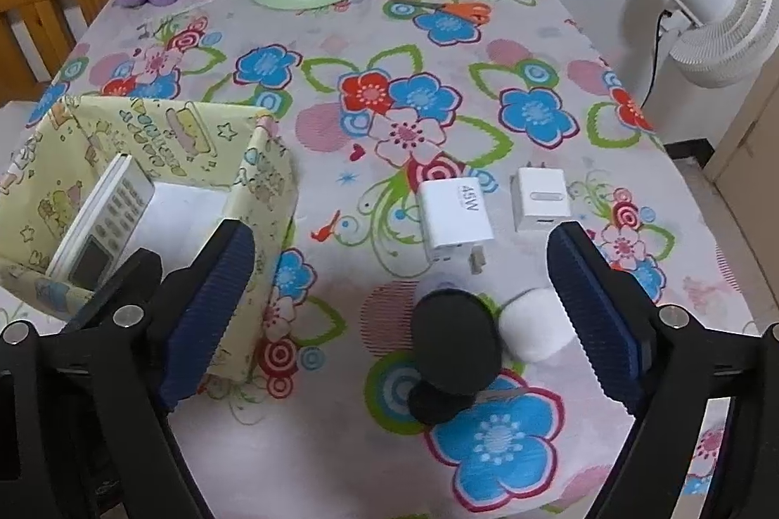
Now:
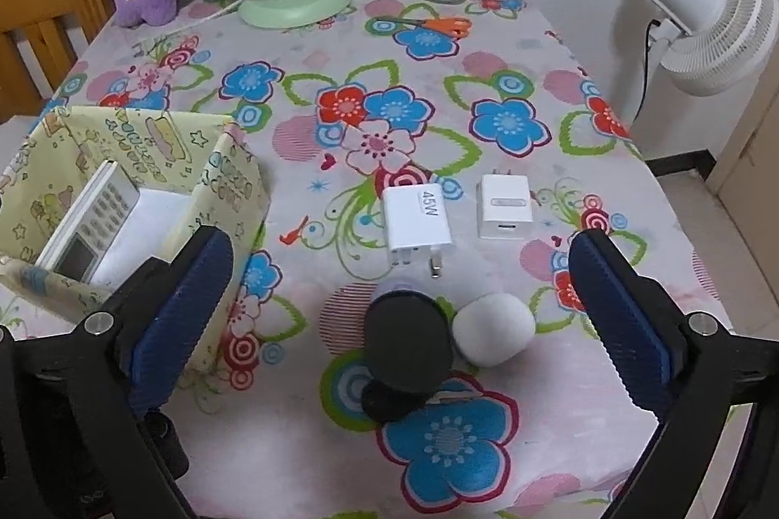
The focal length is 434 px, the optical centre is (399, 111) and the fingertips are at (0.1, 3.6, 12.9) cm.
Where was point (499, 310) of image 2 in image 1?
[541, 306]
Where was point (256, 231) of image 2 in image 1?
[286, 228]
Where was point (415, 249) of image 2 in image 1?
[458, 245]
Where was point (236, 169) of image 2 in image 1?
[271, 165]
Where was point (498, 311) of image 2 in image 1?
[540, 307]
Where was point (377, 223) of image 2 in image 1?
[412, 217]
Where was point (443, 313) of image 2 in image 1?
[488, 310]
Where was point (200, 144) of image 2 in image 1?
[228, 137]
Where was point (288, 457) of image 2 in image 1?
[333, 465]
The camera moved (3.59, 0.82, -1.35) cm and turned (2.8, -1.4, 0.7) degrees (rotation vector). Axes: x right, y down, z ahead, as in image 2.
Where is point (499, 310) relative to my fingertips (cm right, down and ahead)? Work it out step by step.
In image 1: (541, 306)
Lens distortion: too large to triangulate
Depth by eye ~ 25.6 cm
Right of the camera ~ 6.6 cm
Down from the camera ~ 12.9 cm
From the fingertips = (right, down, depth) - fingertips = (6.6, 12.9, 25.6) - (0.1, 3.6, 12.9) = (6.5, 9.3, 12.7) cm
Would the fingertips close on that exact spot? no
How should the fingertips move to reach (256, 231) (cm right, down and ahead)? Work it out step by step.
In image 1: (286, 228)
Lens distortion: too large to triangulate
Depth by eye ~ 31.2 cm
Right of the camera ~ -10.9 cm
Down from the camera ~ 9.2 cm
From the fingertips = (right, down, depth) - fingertips = (-10.9, 9.2, 31.2) - (0.1, 3.6, 12.9) = (-11.0, 5.6, 18.3) cm
Would the fingertips close on that exact spot? no
